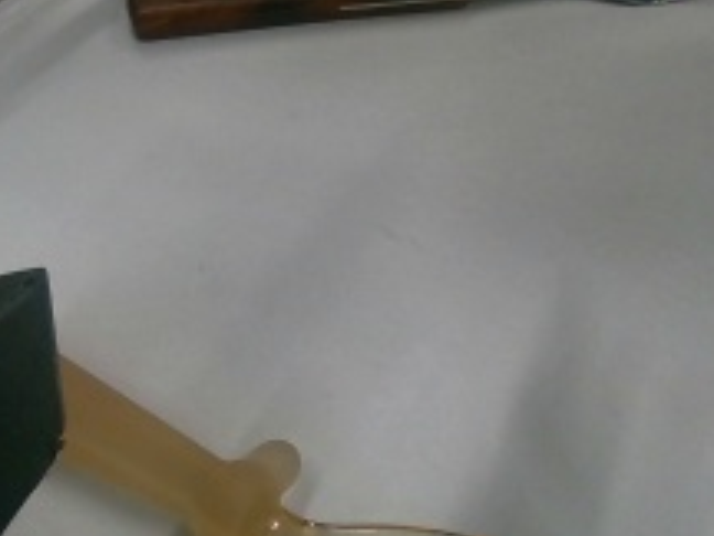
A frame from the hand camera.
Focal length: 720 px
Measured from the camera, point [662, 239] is 17.1 cm away.
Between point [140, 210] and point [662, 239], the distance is 12.2 cm.
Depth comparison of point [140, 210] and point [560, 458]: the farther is point [140, 210].
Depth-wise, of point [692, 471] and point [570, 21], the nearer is point [692, 471].
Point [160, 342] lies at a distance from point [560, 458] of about 8.0 cm.
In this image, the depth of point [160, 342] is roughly 14.2 cm.
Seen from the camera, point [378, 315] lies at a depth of 15.1 cm.
